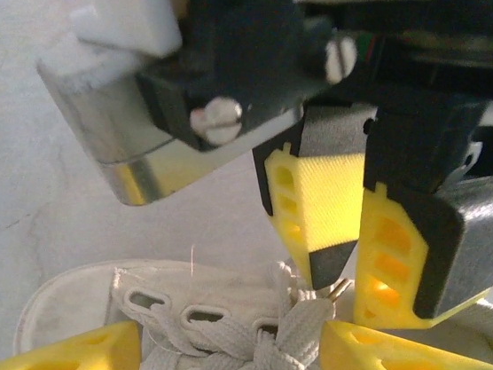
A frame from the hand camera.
**Question:** The knot: how far in front of the fingers, along the direction the hand points, in cm? No need to be exact.
**Answer:** The approach depth from the fingertips to the knot is about 1cm.

**Question:** Does reaching the knot mean moving the hand left or right?
**Answer:** To reach the knot, the hand has to go right.

**Question:** How should the TCP move vertically in its camera image, up or down, to point straight at the knot?
**Answer:** For pointing at the knot, the required shift in the wrist image is down.

